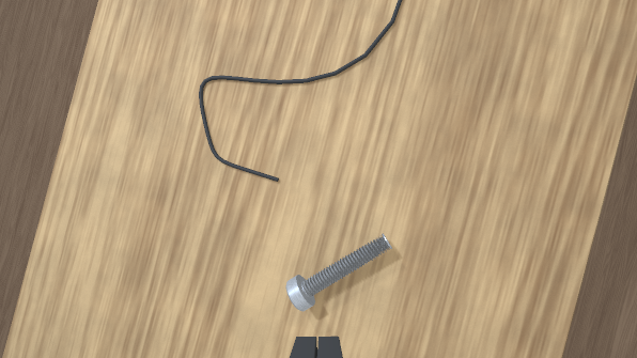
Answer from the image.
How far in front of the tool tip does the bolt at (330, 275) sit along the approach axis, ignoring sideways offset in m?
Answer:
0.116 meters.
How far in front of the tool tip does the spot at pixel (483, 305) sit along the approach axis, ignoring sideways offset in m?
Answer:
0.109 meters.
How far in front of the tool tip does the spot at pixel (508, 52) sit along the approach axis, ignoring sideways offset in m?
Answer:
0.197 meters.
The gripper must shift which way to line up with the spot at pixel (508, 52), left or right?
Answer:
Right.
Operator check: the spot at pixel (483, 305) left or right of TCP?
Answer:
Right.
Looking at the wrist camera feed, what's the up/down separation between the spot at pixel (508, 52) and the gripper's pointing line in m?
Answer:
Up: 0.140 meters.
